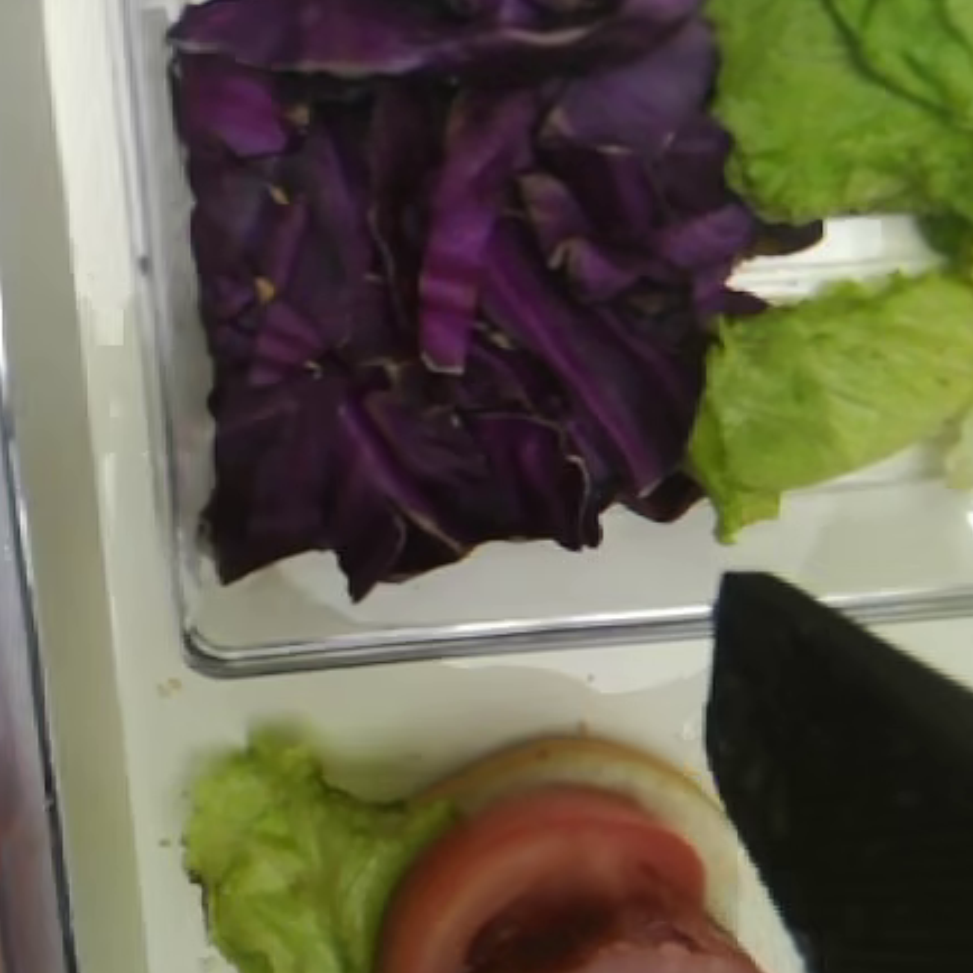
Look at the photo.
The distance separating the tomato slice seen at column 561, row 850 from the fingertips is 0.10 m.
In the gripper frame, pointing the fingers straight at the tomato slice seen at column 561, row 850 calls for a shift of 0.04 m to the right and 0.08 m down.
